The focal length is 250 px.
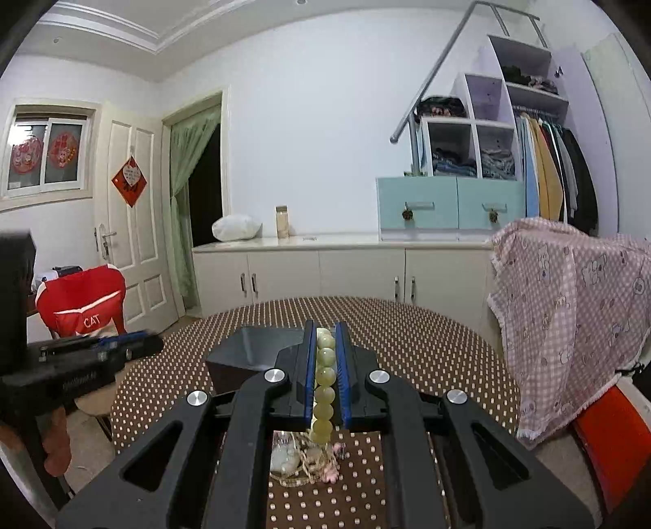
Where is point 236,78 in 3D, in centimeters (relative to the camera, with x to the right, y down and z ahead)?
(-70.4, -149.3, 150.1)

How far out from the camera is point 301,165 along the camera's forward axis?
150.9 cm

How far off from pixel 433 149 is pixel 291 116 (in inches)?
38.00

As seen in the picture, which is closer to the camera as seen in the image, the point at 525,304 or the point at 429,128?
the point at 525,304

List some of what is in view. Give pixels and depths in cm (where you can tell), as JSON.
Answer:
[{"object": "brown dotted cloth", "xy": [427, 349], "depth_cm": 34.1}, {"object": "dark open box", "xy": [252, 349], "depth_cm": 25.1}, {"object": "pink patterned cloth", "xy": [570, 318]}, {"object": "red jacket", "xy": [81, 305]}, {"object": "pale green bead bracelet", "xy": [324, 378]}]

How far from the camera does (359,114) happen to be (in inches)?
52.61

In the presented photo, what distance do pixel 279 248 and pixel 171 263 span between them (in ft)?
5.164

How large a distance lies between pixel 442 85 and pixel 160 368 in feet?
5.955

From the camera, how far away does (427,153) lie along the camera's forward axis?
999 millimetres

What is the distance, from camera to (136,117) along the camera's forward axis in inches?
55.02

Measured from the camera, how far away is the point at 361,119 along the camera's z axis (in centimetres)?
133.9

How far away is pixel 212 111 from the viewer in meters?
1.778

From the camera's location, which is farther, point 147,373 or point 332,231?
point 332,231

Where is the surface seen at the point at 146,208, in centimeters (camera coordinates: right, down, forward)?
(-153.1, -48.7, 172.5)

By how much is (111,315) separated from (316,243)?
38.38 inches

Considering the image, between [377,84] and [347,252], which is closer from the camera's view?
[347,252]

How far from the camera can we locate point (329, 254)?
1098mm

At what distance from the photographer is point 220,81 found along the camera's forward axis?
1.541 metres
